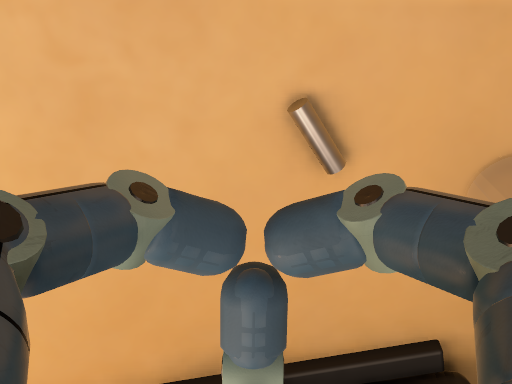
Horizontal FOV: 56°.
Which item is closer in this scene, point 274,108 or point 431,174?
point 274,108

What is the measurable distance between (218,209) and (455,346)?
1.375ft

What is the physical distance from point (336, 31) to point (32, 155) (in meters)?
0.233

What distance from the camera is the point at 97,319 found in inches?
17.32

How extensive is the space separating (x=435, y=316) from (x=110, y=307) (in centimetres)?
29.5

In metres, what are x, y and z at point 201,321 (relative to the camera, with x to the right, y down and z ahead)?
(-0.050, 0.119, 0.440)

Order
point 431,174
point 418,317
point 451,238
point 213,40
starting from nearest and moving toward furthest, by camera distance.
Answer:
point 451,238, point 213,40, point 431,174, point 418,317

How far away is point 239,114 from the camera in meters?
0.333

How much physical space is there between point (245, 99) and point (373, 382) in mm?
302

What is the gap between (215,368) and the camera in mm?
474

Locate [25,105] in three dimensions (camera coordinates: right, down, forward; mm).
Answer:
(-160, -60, 331)

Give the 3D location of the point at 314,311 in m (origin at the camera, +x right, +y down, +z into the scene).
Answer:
(0.053, 0.108, 0.431)

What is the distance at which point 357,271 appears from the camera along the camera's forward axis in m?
0.406

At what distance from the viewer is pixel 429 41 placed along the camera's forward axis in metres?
0.305

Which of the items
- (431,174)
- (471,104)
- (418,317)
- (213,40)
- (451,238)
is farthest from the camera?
(418,317)

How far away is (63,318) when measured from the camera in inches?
17.31

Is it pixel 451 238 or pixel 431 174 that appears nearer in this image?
pixel 451 238

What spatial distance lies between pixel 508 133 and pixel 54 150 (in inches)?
12.86

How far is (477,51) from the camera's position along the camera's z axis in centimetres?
30.8

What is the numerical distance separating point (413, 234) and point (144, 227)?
54 mm

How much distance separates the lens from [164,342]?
455 mm

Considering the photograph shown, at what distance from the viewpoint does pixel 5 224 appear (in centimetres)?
7.5
